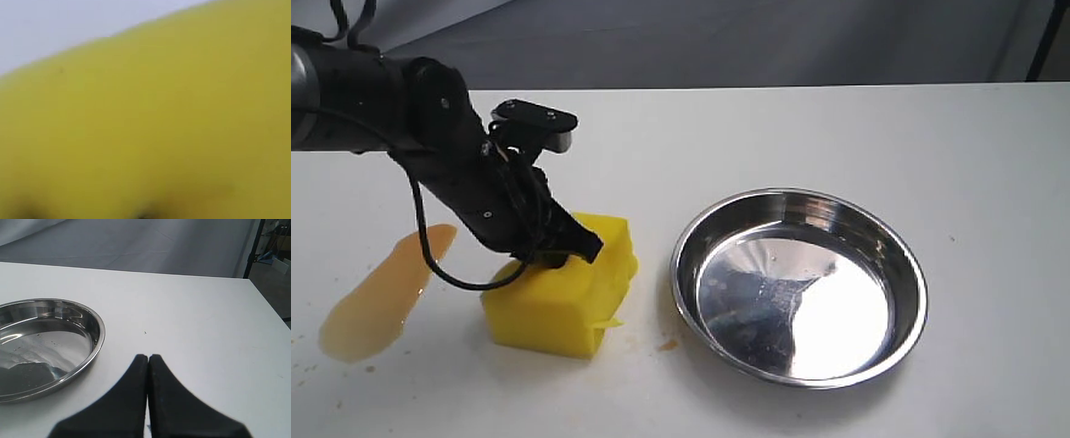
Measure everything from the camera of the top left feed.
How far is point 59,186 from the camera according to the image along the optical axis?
0.398 feet

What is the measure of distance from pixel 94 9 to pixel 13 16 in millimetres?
24

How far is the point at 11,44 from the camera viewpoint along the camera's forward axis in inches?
6.23

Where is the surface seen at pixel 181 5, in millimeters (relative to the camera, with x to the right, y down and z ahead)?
(10, -31, 168)

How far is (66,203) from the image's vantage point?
121 mm

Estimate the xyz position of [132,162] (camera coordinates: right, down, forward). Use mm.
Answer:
(-3, 12, 128)

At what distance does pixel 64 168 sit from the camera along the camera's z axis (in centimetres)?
12.2

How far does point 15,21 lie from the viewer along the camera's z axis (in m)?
0.159

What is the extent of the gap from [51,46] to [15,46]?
11 mm

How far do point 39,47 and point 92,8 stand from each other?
0.063 ft

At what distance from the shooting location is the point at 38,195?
12.2cm

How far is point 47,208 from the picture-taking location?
0.397 feet

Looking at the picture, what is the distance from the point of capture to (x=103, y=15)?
16.3 cm

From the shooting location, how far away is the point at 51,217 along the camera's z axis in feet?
0.396

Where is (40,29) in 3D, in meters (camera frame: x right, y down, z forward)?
(-0.031, -0.023, 0.160)
